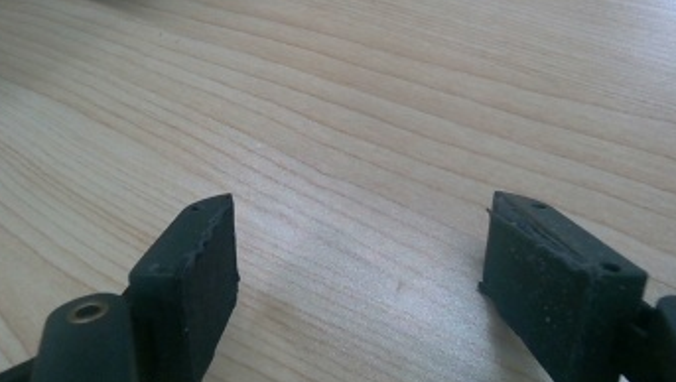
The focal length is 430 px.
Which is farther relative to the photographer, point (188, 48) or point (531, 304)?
point (188, 48)

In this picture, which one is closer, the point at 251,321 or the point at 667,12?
the point at 251,321

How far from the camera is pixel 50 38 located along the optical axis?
0.663ft

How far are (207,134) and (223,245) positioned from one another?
0.251ft

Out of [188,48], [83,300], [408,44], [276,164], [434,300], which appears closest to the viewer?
[83,300]

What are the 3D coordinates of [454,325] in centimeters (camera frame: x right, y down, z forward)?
(2.8, 3.2, 10.3)

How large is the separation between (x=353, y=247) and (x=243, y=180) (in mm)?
44

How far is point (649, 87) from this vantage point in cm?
13.2

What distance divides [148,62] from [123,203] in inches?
2.83

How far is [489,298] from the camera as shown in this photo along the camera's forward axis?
10.4cm

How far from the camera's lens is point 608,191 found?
0.116 meters

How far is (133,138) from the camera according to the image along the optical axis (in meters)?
0.155

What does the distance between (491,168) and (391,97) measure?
4.2cm

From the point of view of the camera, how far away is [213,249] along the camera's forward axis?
0.078 meters

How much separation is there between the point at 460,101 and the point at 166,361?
114mm

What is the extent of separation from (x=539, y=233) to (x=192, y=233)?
2.42 inches

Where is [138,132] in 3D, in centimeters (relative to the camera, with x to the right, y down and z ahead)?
(-7.4, -2.1, 15.6)

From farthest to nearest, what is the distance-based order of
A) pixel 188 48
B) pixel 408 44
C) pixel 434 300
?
pixel 188 48 → pixel 408 44 → pixel 434 300

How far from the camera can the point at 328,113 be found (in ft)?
0.481

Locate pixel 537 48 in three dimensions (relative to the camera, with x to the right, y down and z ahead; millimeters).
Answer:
(68, -49, 148)

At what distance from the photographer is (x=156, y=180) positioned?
0.466 ft

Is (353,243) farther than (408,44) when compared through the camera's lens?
No

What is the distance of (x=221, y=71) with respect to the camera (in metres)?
0.168
